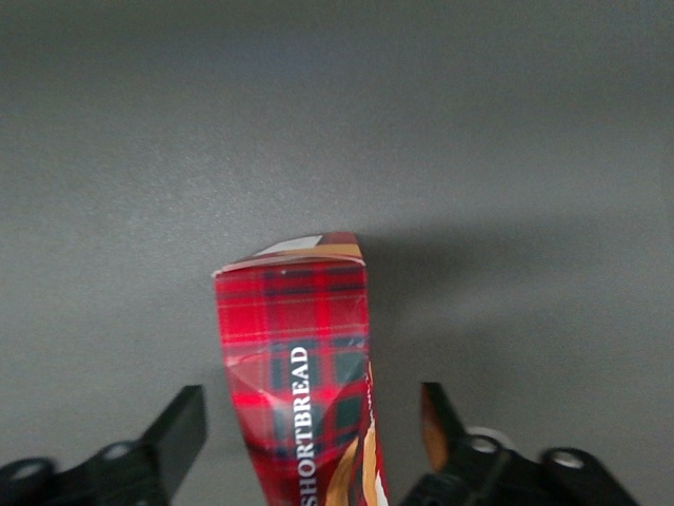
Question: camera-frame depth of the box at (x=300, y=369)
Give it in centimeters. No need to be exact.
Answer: Depth: 11 cm.

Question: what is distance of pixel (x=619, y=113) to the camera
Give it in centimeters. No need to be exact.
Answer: Pixel (x=619, y=113) sits about 21 cm away.

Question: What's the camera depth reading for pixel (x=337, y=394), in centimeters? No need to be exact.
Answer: Close to 11 cm.

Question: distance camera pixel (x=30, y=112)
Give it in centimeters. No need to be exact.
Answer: Pixel (x=30, y=112) sits about 20 cm away.

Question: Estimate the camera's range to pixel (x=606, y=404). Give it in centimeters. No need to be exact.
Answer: Around 23 cm.

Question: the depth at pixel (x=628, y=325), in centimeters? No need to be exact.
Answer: Approximately 22 cm.

